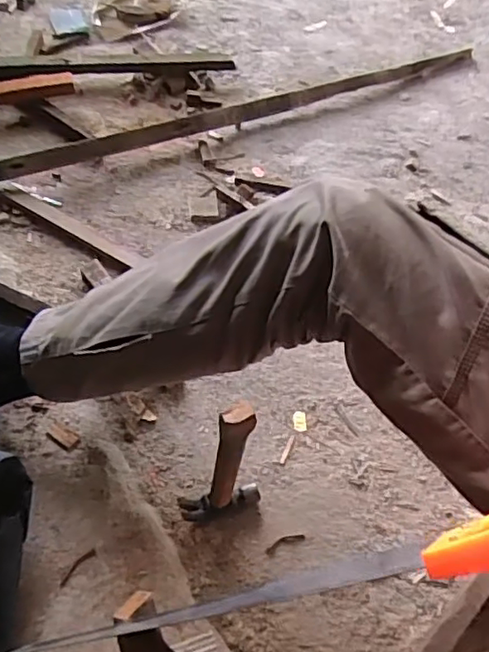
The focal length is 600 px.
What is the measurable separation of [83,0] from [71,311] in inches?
38.39

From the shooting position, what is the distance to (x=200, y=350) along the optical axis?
1.863 ft

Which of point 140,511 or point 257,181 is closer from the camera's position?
point 140,511

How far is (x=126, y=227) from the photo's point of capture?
36.51 inches

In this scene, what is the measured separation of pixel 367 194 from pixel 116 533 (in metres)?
0.432

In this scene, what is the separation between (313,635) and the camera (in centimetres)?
63.6

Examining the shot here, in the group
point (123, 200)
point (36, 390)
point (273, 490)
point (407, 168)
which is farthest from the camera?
point (407, 168)

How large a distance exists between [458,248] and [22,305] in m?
0.540

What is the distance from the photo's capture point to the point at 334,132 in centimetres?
108.8

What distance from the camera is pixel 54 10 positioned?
4.099 feet

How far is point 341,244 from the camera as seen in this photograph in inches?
19.13

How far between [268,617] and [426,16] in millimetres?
1278

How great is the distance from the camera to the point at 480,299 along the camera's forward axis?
0.451 m

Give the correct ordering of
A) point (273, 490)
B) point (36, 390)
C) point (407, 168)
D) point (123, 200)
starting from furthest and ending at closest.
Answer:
point (407, 168)
point (123, 200)
point (273, 490)
point (36, 390)

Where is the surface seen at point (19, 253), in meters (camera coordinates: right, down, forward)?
(-0.338, -0.108, 0.872)

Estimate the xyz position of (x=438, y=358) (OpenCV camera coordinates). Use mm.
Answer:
(145, 24, 459)

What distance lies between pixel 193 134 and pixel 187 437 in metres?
0.560

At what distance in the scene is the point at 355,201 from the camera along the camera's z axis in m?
0.503

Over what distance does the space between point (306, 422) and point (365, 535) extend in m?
0.149

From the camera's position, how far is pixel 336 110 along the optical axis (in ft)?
3.691

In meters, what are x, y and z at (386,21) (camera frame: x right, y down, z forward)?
(0.302, -0.652, 1.290)

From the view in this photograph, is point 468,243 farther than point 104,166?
No

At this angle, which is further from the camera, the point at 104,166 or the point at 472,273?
the point at 104,166
